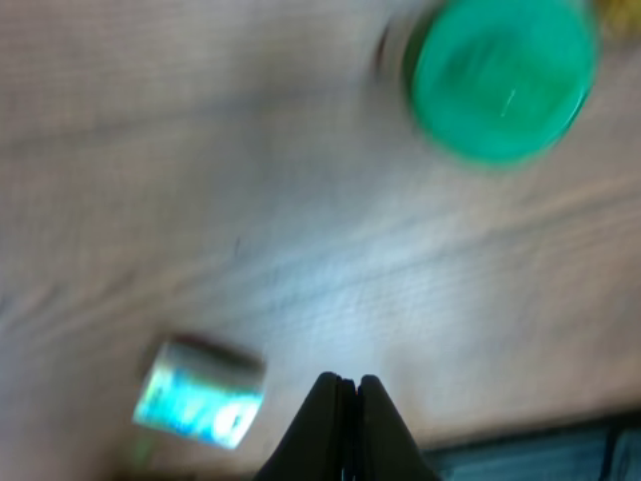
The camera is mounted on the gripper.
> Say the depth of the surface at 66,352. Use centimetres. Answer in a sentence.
The camera is 30.5 centimetres from the surface at 66,352.
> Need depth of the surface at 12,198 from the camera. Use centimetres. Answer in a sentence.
The camera is 25.5 centimetres from the surface at 12,198.
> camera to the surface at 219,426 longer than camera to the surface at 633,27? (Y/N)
Y
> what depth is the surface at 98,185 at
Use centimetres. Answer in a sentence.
I'd say 25.2 centimetres.
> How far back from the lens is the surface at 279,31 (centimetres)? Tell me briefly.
Maybe 21.6 centimetres.
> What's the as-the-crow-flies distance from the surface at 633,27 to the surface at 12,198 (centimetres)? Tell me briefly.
Looks like 35.1 centimetres.
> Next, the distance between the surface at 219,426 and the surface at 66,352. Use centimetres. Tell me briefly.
11.6 centimetres or so.
